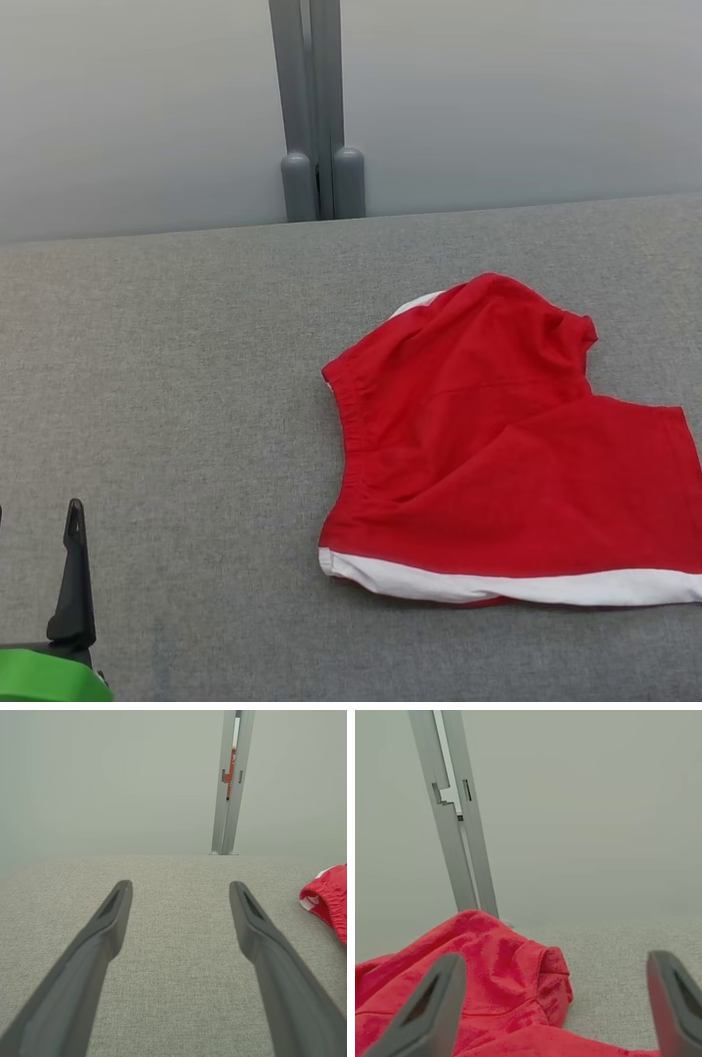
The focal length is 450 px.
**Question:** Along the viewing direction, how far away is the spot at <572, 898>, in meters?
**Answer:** 0.827 m

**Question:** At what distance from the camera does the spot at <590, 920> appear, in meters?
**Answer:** 0.834 m

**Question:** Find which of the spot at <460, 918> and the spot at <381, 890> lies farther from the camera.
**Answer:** The spot at <381, 890>

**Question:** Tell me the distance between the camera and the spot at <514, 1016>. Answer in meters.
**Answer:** 0.293 m

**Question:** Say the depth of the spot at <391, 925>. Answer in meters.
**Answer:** 0.882 m

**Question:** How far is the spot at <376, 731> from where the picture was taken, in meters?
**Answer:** 0.767 m

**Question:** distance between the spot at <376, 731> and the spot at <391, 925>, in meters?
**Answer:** 0.348 m

